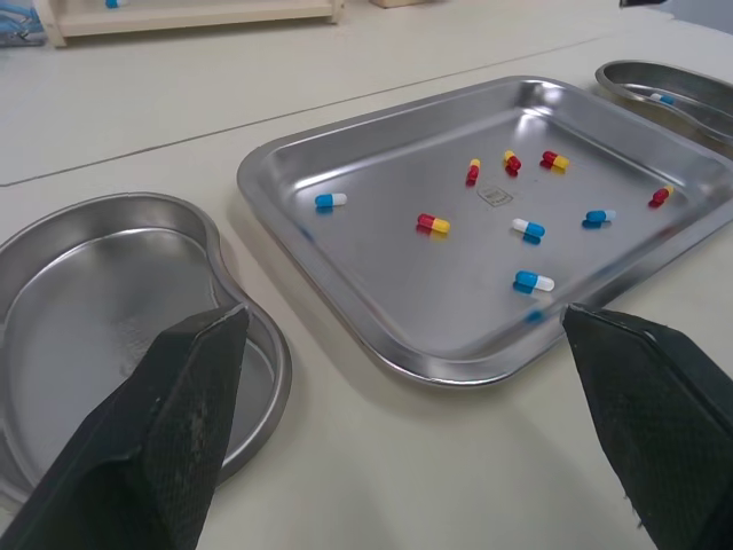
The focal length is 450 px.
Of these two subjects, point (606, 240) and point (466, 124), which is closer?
point (606, 240)

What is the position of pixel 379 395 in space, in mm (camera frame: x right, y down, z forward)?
(5, 52, 196)

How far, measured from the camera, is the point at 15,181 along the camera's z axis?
289mm

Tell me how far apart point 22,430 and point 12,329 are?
5.7 centimetres

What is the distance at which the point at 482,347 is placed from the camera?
218 millimetres

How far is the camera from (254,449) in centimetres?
15.6

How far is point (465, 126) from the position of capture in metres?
0.37

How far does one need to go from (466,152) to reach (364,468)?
25.1 cm

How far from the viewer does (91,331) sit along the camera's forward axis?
21.0 centimetres

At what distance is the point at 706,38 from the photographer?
1.918 feet

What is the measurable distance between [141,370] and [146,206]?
8.16 inches

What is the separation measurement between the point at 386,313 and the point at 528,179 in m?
0.17

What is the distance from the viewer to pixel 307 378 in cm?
20.0

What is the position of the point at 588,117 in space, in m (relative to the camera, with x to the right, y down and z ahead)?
(0.182, -0.131, 0.370)

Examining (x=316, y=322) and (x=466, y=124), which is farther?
(x=466, y=124)

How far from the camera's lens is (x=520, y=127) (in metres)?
0.38

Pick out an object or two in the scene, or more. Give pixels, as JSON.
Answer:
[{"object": "blue-white capsule", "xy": [662, 99]}]

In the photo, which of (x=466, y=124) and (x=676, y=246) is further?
(x=466, y=124)
